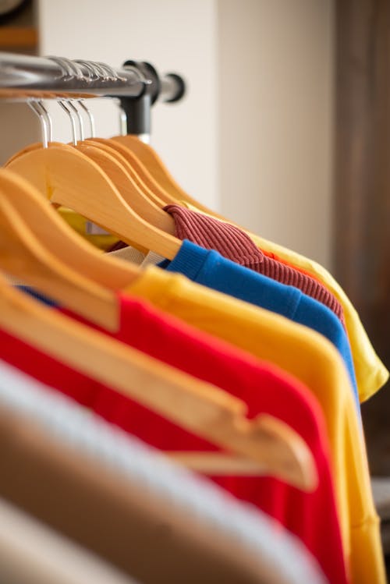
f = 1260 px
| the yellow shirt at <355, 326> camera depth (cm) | 98.6 |
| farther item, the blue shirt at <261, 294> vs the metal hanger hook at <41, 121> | metal hanger hook |
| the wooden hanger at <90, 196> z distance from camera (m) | 0.939 |
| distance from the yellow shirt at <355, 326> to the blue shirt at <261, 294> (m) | 0.143 |
